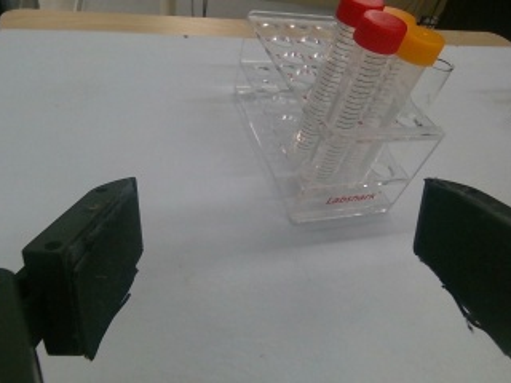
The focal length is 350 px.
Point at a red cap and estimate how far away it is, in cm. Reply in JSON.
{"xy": [380, 32], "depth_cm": 14.6}
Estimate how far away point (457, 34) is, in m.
0.600
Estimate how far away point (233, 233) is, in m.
0.216
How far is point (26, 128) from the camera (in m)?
0.249
